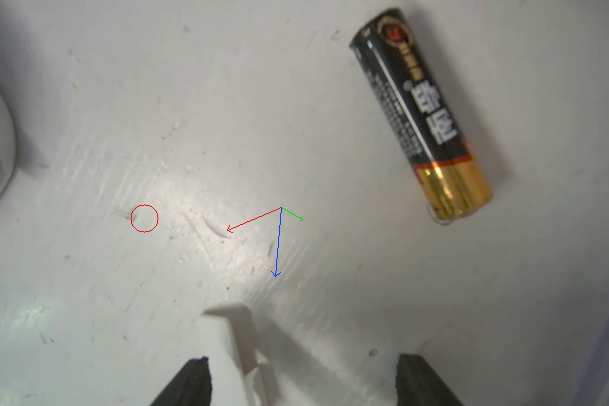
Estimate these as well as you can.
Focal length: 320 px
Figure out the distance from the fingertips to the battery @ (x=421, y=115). 2.9 inches
